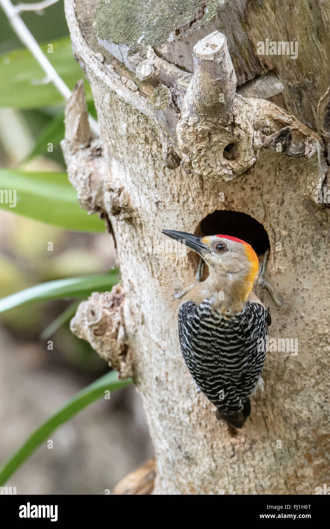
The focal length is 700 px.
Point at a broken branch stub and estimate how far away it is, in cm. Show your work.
Position in the image: (215, 116)
Opposite edges: (210, 34), (220, 179)
Apparent size = sqrt((220 - 210)^2 + (179 - 34)^2) = 145 px
Physical size: about 8.1 cm
Distance from the camera = focal length * physical size / apparent size = 700 * 8.1 / 145 = 39.1 cm
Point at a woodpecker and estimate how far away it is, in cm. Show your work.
Position in the image: (224, 325)
Opposite edges: (216, 236), (232, 429)
Apparent size = sqrt((232 - 216)^2 + (429 - 236)^2) = 194 px
Physical size: about 13.3 cm
Distance from the camera = focal length * physical size / apparent size = 700 * 13.3 / 194 = 48.0 cm
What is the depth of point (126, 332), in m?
0.540
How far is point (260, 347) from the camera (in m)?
0.473
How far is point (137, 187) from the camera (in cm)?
47.8
